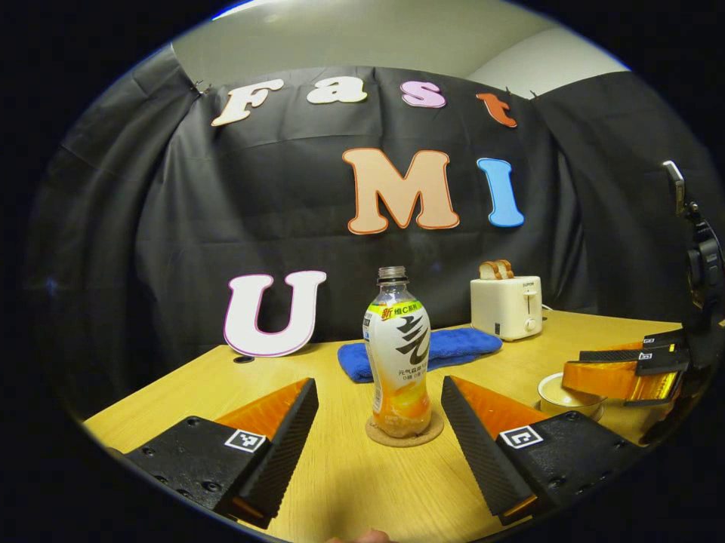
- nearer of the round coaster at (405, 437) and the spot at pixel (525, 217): the round coaster at (405, 437)
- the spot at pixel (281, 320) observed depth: 61.4 cm
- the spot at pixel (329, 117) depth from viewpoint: 65.5 cm
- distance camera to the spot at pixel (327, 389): 31.6 cm
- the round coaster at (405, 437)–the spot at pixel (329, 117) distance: 91.8 cm
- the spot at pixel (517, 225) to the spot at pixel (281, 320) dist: 81.5 cm
